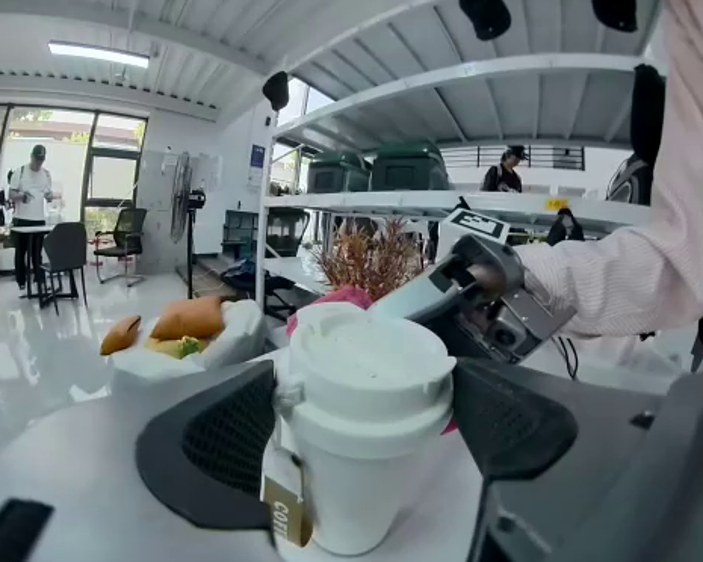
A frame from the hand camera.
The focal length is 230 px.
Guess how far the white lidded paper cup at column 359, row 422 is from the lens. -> About 0.070 m from the camera.
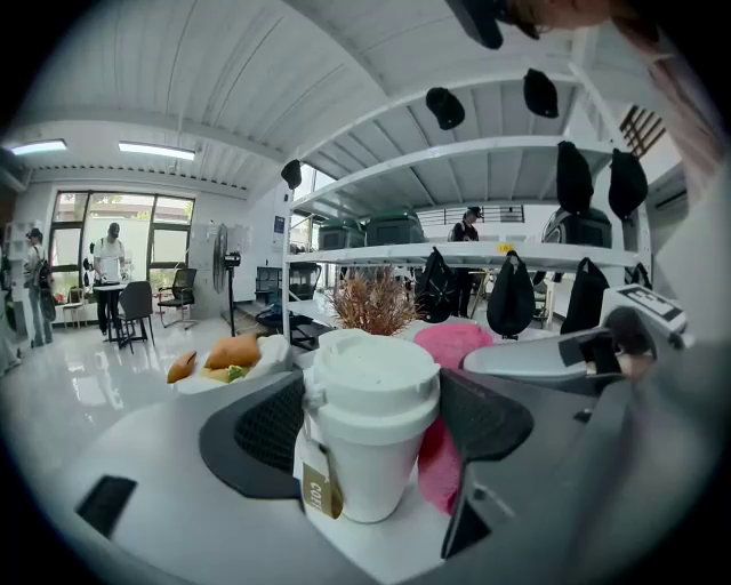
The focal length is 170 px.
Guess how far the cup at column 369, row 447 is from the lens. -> About 0.060 m from the camera.
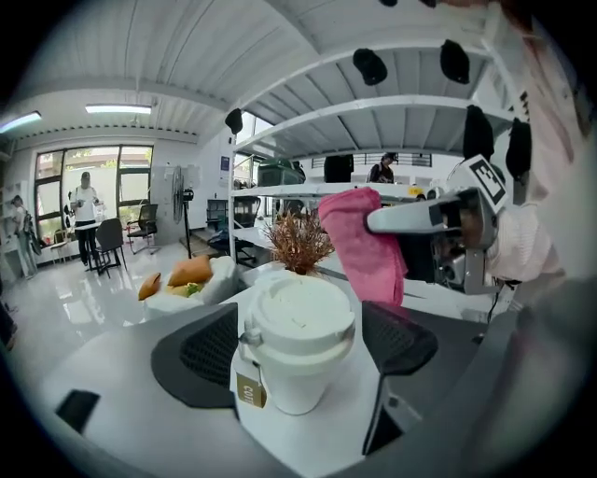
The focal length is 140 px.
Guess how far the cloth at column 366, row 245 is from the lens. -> About 0.133 m from the camera.
